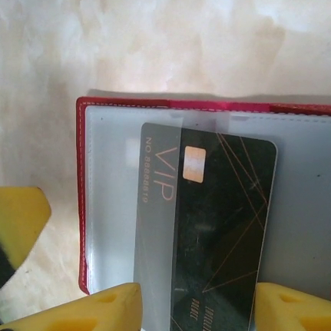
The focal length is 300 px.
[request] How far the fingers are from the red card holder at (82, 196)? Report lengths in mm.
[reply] Estimated at 93 millimetres.
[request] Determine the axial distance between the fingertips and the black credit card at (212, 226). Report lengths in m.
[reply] Approximately 0.018 metres.
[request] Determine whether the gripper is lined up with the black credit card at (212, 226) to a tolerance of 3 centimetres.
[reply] yes
